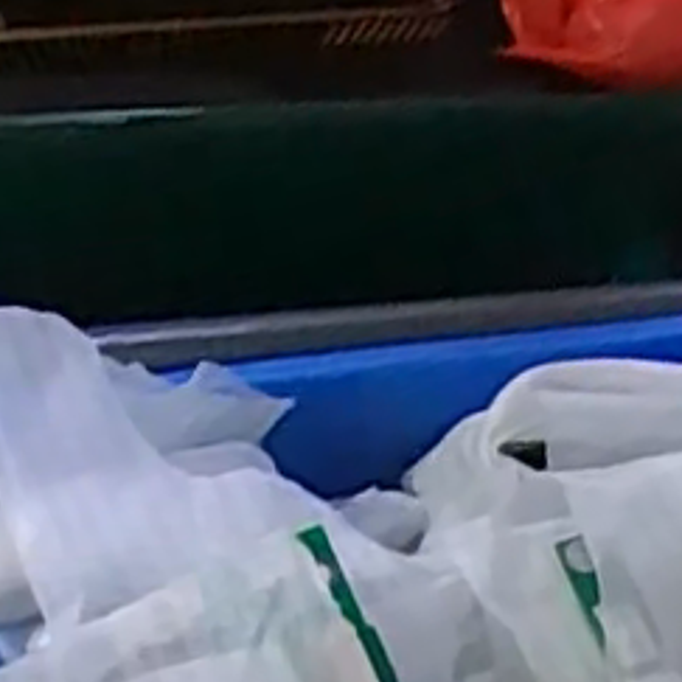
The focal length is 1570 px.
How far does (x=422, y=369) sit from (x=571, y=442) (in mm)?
73

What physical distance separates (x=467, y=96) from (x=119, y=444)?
0.219m

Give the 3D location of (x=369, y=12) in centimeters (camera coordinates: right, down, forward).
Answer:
(1.0, -11.9, 56.3)

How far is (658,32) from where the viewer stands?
535mm

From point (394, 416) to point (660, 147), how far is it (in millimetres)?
182

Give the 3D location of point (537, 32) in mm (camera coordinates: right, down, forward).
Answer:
(68, -107, 539)

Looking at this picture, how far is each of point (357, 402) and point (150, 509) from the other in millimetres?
109

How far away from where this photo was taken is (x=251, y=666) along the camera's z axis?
1.046ft

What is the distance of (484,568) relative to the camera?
0.376m

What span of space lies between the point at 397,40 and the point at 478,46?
31mm

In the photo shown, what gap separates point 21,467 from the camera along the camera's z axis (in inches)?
14.39

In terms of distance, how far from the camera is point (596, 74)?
1.765ft

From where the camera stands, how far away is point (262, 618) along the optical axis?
1.044 ft

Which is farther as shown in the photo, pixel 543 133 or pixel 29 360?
pixel 543 133

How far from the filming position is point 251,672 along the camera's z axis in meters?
0.318

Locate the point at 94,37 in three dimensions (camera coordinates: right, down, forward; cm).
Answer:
(-8.2, -10.1, 51.4)

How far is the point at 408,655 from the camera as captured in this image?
1.151 ft

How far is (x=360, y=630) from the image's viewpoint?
0.338m

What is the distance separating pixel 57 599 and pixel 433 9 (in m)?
0.294
